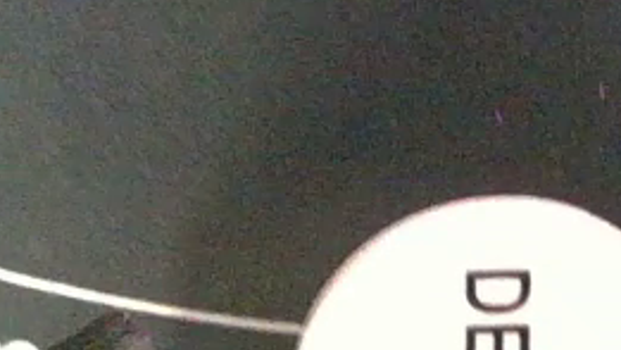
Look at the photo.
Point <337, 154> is 0.0 centimeters above the tabletop.
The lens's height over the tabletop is 9.8 centimeters.
